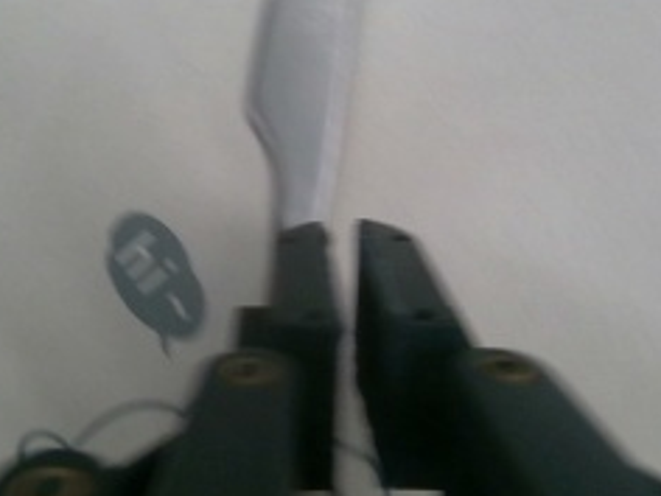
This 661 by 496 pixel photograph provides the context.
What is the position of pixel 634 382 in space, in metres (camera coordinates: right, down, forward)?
(0.062, 0.028, 0.131)

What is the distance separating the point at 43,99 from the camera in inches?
5.58

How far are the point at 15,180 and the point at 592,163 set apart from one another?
0.132 m

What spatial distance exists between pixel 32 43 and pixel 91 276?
60 millimetres

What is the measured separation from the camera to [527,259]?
13.4 centimetres

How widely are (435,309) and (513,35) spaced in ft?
0.282

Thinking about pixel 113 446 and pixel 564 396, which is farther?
pixel 113 446

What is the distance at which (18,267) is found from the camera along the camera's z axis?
13.8 centimetres

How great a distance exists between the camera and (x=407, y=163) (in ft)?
0.451

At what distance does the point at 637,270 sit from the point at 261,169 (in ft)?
0.274

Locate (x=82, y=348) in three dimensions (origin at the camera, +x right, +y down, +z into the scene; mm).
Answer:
(-57, 23, 136)

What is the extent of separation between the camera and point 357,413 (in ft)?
0.379

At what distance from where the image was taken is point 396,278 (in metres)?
0.086

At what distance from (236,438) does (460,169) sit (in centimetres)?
9.3

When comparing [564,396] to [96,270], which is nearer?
[564,396]

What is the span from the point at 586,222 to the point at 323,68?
67mm

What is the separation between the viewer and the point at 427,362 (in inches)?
3.08

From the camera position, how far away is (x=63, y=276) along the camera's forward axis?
0.451 feet

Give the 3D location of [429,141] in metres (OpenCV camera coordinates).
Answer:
(0.022, -0.024, 0.138)

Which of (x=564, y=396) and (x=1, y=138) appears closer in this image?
(x=564, y=396)

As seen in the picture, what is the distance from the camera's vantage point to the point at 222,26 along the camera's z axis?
14.2 cm
